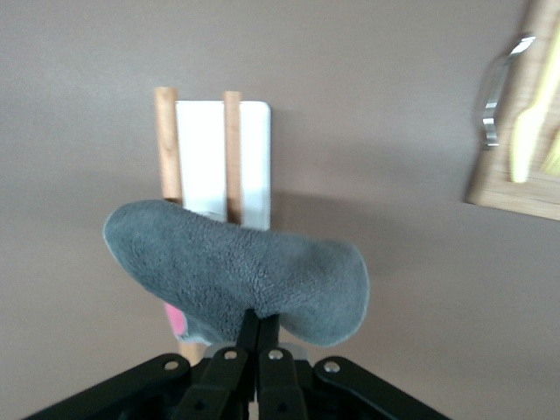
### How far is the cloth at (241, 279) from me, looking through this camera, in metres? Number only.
0.152

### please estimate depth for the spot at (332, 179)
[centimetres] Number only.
37.7

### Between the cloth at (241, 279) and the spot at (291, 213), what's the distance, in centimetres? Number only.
23.6

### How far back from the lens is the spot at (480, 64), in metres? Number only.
0.352

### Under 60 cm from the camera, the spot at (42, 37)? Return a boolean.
true

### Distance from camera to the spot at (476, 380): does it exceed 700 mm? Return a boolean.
false

